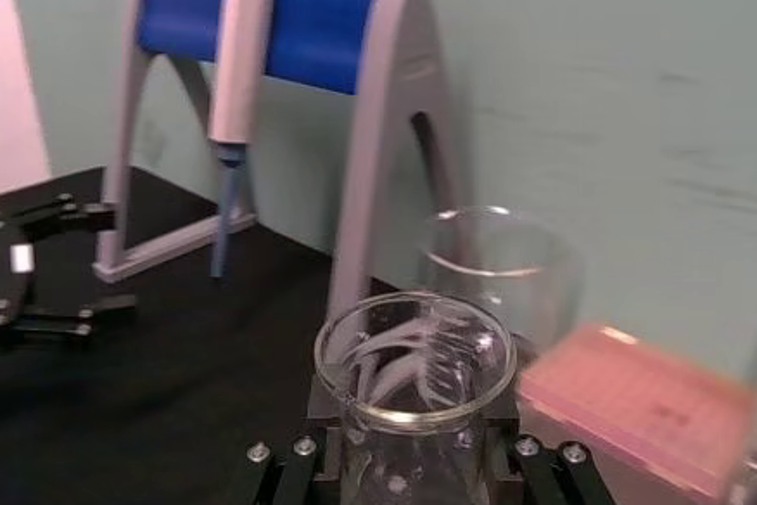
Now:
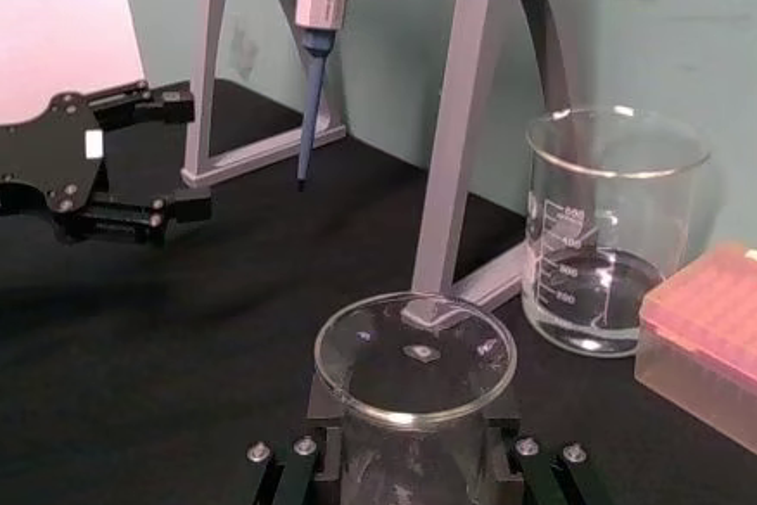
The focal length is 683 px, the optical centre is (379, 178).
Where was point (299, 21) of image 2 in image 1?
[215, 136]
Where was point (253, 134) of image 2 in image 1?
[165, 224]
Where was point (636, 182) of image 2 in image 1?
[512, 277]
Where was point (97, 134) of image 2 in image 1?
[25, 248]
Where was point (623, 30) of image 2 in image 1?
[496, 141]
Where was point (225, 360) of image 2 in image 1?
[146, 455]
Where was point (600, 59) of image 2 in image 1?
[479, 164]
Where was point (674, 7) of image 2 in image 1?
[536, 124]
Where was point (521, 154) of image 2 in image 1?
[415, 244]
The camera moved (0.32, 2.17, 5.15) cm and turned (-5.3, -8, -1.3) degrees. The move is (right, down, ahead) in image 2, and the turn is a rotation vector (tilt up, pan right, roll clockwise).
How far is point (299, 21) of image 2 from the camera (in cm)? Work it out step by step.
In image 1: (215, 136)
Lens distortion: small
Corrected for the turn = (215, 136) rotated by (5.3, 8, 1.3) degrees = (314, 71)
Disparity in y = 71 − 21 = 50 px
Pixels from centre = 71 − 178 = -107 px
Depth = (focal length × move down − pixels from centre × move ahead) ÷ disparity = (683 × 2.17 − (-107) × 5.15) ÷ 50 = (1482.11 − (-551.05)) ÷ 50 = 2033.16 ÷ 50 = 40.7 cm
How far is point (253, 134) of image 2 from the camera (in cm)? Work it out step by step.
In image 1: (165, 224)
Lens distortion: small
Corrected for the turn = (165, 224) rotated by (5.3, 8, 1.3) degrees = (266, 157)
Disparity in y = 157 − 134 = 23 px
Pixels from centre = 157 − 178 = -21 px
Depth = (focal length × move down − pixels from centre × move ahead) ÷ disparity = (683 × 2.17 − (-21) × 5.15) ÷ 23 = (1482.11 − (-108.15)) ÷ 23 = 1590.26 ÷ 23 = 69.1 cm
